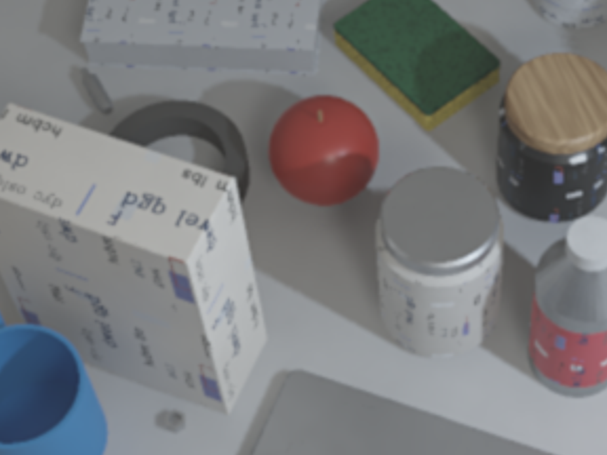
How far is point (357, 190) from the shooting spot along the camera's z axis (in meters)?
1.112

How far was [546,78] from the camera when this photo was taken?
1067 millimetres

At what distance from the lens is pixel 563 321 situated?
97.1 centimetres

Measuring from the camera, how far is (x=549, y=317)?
98.0cm

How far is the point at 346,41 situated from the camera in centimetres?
119.4

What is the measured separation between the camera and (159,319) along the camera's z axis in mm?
978

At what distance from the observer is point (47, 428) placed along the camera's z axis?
3.491ft
